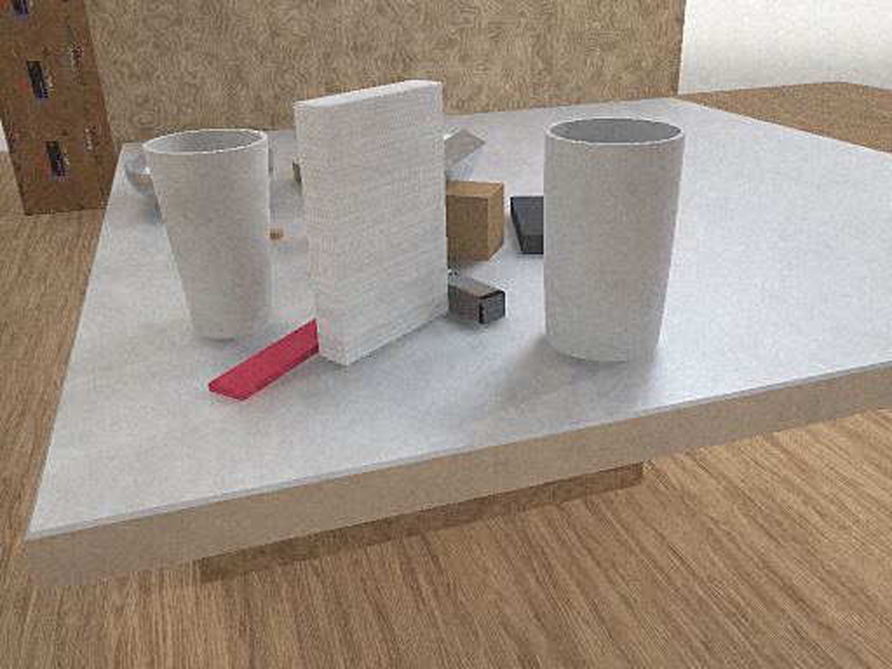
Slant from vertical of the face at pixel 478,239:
0°
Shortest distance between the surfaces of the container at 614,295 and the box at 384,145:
60mm
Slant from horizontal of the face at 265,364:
1°
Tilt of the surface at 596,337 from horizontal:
86°
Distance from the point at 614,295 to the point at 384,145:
141mm
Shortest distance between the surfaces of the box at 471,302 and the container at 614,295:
28mm
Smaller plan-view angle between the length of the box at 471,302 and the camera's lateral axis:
51°
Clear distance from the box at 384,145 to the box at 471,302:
4mm
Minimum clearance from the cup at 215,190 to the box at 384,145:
46mm
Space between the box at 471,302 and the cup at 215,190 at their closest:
93mm
